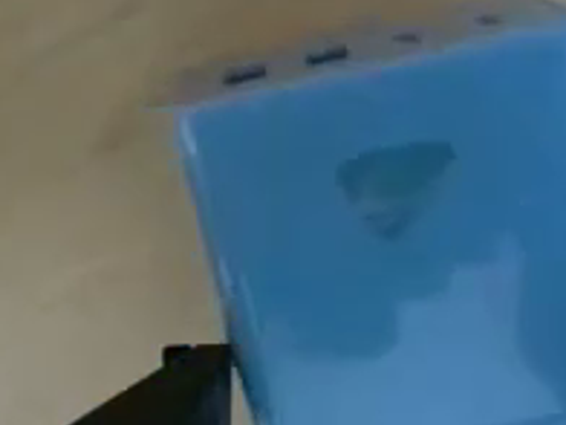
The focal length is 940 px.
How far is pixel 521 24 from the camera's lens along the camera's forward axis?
99 millimetres

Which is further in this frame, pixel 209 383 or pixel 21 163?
pixel 21 163

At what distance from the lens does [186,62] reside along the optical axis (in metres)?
0.120

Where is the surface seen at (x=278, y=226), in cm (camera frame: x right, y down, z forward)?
(0.0, 0.2, 10.3)

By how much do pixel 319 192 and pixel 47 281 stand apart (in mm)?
47

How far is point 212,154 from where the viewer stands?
0.332 feet

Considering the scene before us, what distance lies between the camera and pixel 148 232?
128mm

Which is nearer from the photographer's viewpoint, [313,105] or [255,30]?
[313,105]

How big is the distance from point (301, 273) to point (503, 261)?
0.023 m

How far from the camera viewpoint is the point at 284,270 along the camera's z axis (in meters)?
0.104

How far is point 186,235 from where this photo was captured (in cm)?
12.8

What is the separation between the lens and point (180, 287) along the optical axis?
0.429ft

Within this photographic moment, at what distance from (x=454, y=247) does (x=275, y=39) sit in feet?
0.121

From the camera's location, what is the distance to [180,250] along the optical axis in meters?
0.129

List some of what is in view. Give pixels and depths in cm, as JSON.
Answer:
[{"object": "pale blue charger block", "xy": [408, 287], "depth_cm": 10.4}]

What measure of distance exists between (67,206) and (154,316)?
0.064 feet

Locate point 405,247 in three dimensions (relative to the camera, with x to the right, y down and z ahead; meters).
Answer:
(0.014, 0.004, 0.103)
